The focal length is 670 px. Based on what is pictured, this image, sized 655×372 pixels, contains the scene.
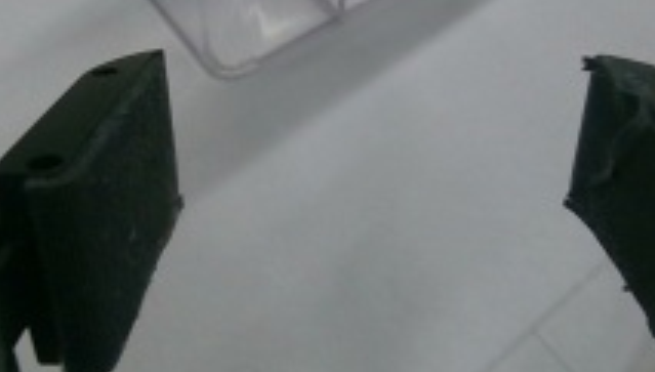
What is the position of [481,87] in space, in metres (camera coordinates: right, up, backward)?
(0.045, 0.029, -0.194)

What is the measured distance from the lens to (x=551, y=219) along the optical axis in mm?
175

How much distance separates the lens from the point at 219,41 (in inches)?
7.31

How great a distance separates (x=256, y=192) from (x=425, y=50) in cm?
6.9

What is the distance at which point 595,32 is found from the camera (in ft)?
0.679

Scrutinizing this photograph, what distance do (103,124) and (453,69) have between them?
0.131 m

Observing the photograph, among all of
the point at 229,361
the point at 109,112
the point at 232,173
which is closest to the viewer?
the point at 109,112

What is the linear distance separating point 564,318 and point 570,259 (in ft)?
0.052

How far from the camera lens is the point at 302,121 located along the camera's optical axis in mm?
185

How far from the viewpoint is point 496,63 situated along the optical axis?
19.8cm

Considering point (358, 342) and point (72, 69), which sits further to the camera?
point (72, 69)

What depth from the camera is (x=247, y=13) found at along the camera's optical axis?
0.597ft

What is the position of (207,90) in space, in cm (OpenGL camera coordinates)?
(-3.4, 2.7, -18.8)

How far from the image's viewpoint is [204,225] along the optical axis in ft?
0.551

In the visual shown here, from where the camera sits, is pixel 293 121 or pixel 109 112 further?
pixel 293 121

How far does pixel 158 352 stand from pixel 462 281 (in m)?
0.074

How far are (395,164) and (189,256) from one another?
0.059m

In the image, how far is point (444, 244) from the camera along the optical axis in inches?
6.68

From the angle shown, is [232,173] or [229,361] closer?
[229,361]

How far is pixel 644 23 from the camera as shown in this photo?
210 millimetres

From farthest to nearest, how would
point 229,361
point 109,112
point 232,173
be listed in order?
point 232,173 > point 229,361 > point 109,112

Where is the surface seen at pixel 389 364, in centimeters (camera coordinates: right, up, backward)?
(1.4, -4.1, -15.5)

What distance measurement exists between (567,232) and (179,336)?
0.101 m
